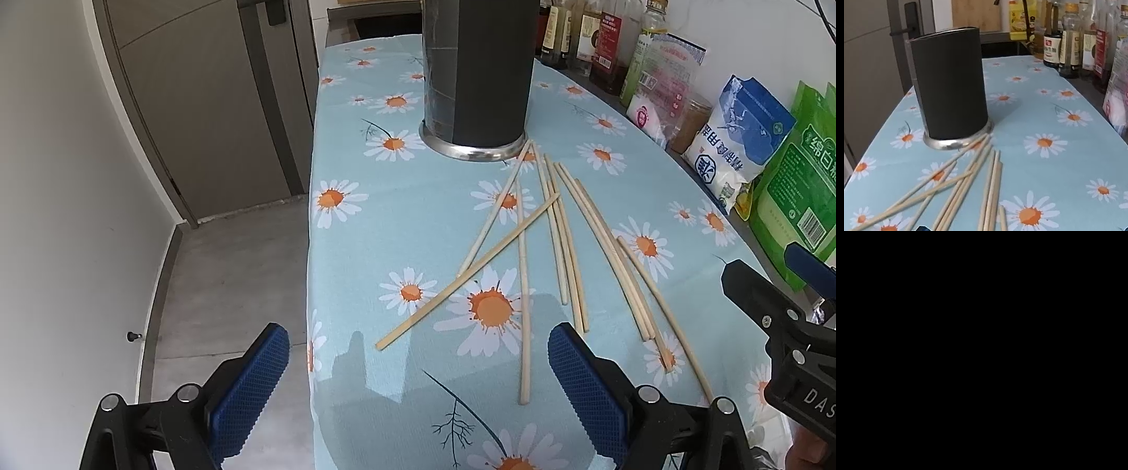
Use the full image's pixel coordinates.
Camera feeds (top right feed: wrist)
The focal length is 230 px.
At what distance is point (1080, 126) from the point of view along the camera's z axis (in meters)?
0.358

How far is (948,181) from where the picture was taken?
0.902ft

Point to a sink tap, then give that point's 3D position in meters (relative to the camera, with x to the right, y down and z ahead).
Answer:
(1025, 9), at (0.171, -0.528, 1.057)

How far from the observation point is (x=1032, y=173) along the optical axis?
0.273 metres

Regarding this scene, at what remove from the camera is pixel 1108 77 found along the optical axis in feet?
1.513

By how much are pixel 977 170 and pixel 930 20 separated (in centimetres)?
117.3

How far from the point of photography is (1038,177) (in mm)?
265

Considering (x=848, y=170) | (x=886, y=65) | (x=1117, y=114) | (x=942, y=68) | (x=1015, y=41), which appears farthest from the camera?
(x=848, y=170)

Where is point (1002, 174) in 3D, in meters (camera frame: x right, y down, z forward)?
(0.020, 0.072, 0.279)

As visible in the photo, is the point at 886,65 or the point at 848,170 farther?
the point at 848,170

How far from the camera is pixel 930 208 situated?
24.4cm

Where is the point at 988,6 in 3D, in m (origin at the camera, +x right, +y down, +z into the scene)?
(-0.009, -0.594, 1.178)

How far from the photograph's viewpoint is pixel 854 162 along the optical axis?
65.08 inches

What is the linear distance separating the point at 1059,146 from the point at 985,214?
0.501ft

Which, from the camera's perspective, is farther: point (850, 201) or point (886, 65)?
point (886, 65)

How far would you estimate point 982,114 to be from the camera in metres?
0.360

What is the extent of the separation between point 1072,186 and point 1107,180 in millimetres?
45

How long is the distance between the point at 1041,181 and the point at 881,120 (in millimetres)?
1492

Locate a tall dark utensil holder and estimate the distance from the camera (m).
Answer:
[950, 82], 0.310 m
